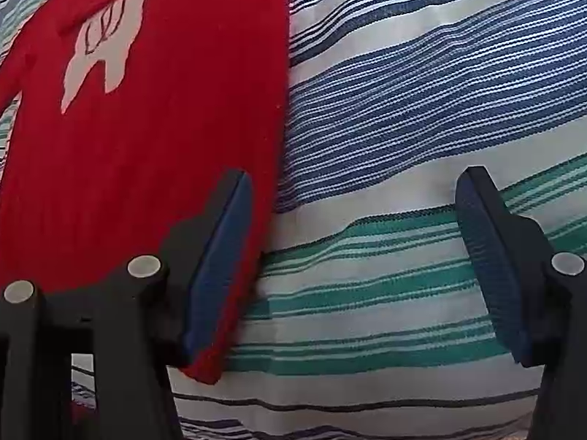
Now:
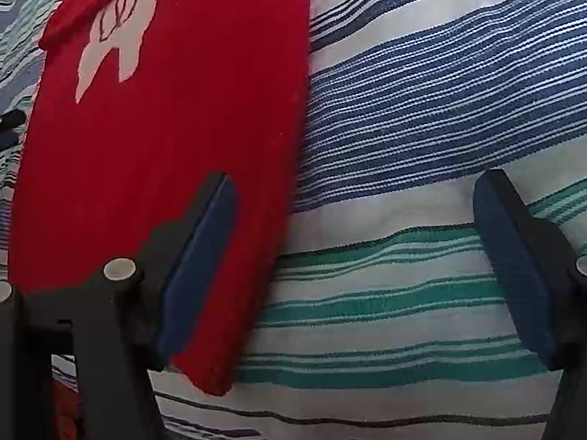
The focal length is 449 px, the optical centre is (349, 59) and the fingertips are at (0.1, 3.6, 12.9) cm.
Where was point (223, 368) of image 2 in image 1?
[213, 359]
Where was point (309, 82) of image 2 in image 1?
[288, 94]
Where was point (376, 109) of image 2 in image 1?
[345, 116]
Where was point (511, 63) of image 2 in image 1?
[464, 70]
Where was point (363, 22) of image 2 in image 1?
[335, 39]
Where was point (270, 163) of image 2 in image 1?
[257, 167]
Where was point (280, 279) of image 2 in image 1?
[265, 274]
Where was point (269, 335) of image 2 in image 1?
[254, 326]
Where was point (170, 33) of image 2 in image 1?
[155, 47]
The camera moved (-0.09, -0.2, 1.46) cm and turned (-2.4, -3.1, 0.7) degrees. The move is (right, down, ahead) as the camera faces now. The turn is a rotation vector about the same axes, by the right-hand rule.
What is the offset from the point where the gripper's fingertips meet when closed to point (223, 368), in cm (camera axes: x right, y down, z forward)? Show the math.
Same point in image 1: (213, 359)
Lens distortion: noticeable, but triangulation still works here
With the camera's turn undone = (213, 359) rotated by (2.4, 3.1, -0.7) degrees = (246, 330)
Shift in y = 330 - 368 = -38 px
Pixels from centre = 330 - 59 = 271 px
Depth = (focal length * move down - pixels from centre * move ahead) / shift = (449 * (-0.2) - 271 * 1.46) / (-38) = (-89.8 - 395.66) / (-38) = -485.46 / (-38) = 12.8 cm
Right of the camera ~ -4.5 cm
Down from the camera ~ 11.1 cm
Offset = (right, down, depth) - fingertips = (-4.5, 11.1, 12.8) - (0.1, 3.6, 12.9) = (-4.6, 7.5, -0.1) cm
Between the fingers? no
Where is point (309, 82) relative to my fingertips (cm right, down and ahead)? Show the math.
Same point in image 1: (288, 94)
Lens distortion: small
With the camera's turn undone = (288, 94) rotated by (2.4, 3.1, -0.7) degrees = (313, 76)
Shift in y = 76 - 82 = -6 px, too small to triangulate
Depth ~ 15.4 cm
Right of the camera = (x - centre x) * depth / focal length = (309 - 349) * 15.4 / 449 = -1.4 cm
Down from the camera = (y - centre y) * depth / focal length = (82 - 59) * 15.4 / 449 = 0.8 cm
Offset = (right, down, depth) - fingertips = (-1.4, 0.8, 15.4) - (0.1, 3.6, 12.9) = (-1.5, -2.8, 2.5) cm
Between the fingers? no
